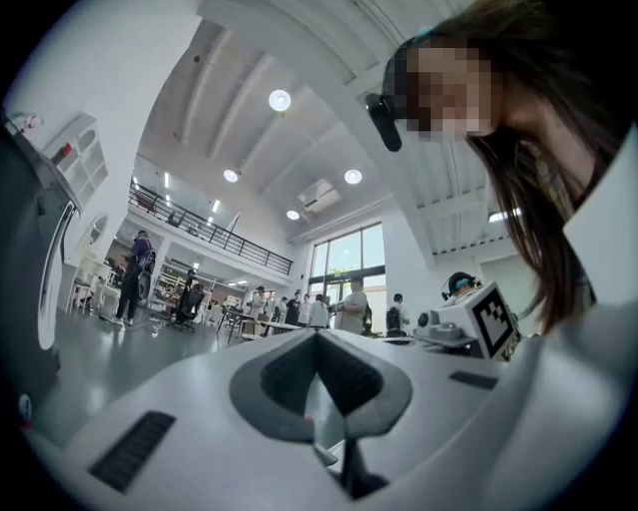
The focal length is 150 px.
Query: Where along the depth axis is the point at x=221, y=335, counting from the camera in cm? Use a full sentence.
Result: Looking through the camera, the point at x=221, y=335 is about 351 centimetres away.
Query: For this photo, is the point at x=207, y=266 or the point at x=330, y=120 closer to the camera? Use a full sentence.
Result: Between the point at x=207, y=266 and the point at x=330, y=120, the one closer to the camera is the point at x=330, y=120.
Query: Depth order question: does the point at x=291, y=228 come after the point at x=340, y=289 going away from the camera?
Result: Yes
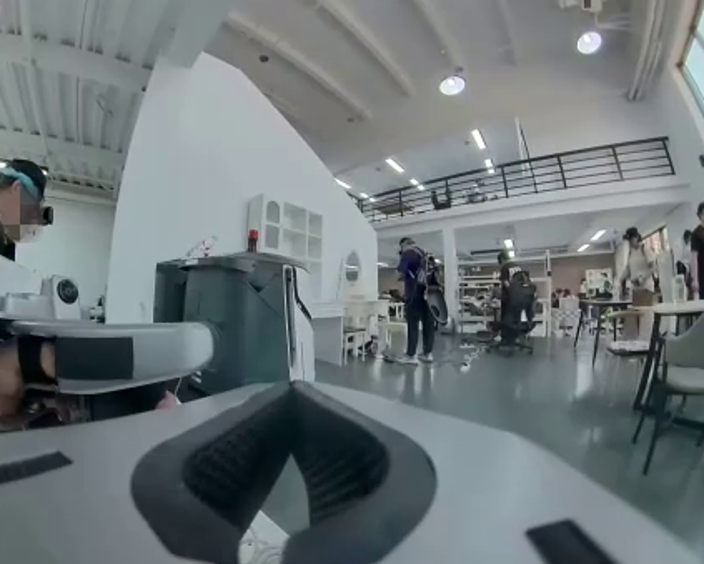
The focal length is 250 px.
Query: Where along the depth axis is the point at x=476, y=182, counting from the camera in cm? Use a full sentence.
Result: Looking through the camera, the point at x=476, y=182 is about 544 centimetres away.
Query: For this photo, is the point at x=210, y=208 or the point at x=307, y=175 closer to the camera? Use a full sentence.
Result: Between the point at x=210, y=208 and the point at x=307, y=175, the one closer to the camera is the point at x=210, y=208.
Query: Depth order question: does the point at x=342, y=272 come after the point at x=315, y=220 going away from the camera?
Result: Yes
